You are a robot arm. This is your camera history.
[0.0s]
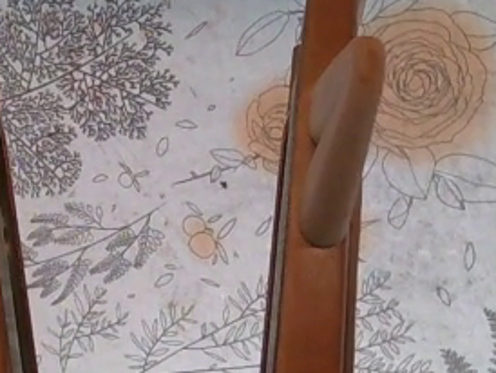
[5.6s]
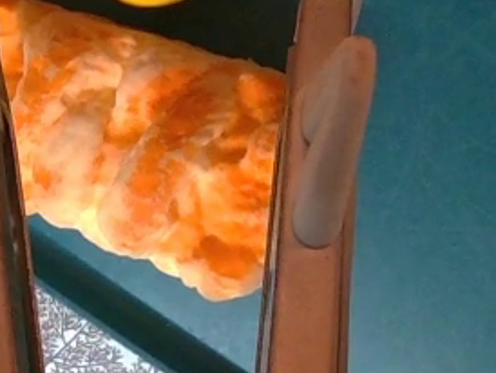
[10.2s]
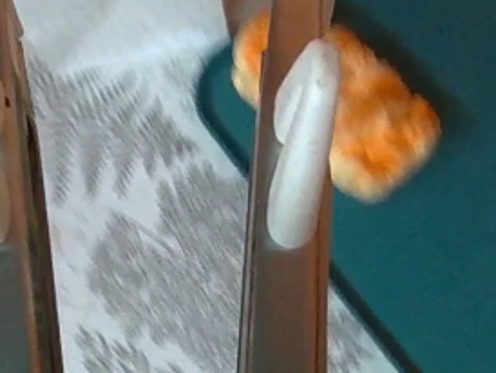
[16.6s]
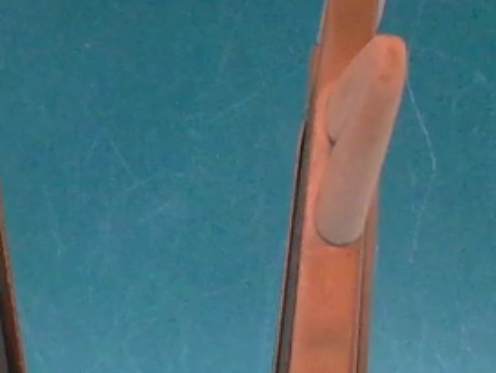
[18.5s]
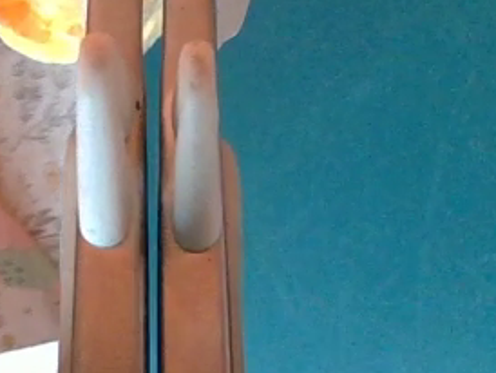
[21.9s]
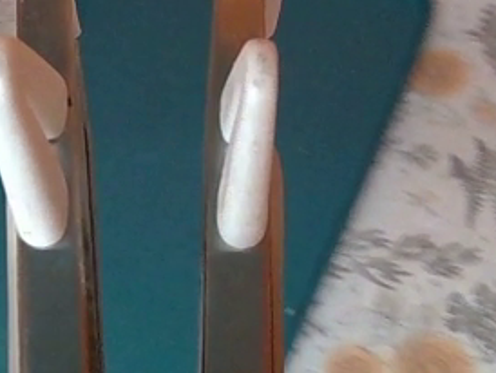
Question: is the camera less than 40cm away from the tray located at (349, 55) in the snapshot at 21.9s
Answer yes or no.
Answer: no

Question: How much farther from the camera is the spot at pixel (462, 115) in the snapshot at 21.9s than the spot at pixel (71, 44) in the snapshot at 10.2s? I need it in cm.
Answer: 6.9cm

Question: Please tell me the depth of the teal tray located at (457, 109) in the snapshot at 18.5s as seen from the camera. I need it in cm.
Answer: 28.2cm

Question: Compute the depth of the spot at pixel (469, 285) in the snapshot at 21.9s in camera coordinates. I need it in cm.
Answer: 42.0cm

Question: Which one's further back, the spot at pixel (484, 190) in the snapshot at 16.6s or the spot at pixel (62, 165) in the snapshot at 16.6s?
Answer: the spot at pixel (62, 165) in the snapshot at 16.6s

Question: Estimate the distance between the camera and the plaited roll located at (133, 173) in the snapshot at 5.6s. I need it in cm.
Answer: 16.6cm

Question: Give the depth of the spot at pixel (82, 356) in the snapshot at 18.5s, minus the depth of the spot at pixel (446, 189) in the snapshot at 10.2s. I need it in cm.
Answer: -30.2cm

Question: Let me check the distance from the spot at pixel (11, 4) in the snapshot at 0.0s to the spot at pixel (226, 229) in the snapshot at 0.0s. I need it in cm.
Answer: 11.4cm

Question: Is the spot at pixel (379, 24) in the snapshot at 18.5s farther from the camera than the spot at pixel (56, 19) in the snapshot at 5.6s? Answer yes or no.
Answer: yes

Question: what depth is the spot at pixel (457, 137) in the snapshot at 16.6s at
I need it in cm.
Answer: 19.2cm

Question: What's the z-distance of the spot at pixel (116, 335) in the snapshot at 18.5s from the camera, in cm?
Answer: 8.0cm

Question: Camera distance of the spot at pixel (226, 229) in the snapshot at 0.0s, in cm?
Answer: 24.8cm

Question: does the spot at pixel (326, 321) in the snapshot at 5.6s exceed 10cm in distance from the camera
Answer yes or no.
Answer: no

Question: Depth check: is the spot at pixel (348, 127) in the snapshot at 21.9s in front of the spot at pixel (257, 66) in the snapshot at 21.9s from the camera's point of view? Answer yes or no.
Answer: no

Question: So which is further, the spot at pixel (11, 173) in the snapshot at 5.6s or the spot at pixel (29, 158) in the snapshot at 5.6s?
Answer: the spot at pixel (29, 158) in the snapshot at 5.6s

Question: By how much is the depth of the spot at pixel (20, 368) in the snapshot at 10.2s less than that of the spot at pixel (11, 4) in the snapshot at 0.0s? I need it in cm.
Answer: 17.9cm

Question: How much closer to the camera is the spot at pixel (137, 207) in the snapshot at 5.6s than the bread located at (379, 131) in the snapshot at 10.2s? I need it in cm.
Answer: 18.0cm

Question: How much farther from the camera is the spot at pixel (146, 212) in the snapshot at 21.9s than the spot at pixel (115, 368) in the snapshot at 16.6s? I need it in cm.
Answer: 22.0cm

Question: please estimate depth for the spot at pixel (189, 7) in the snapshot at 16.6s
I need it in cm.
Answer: 20.6cm

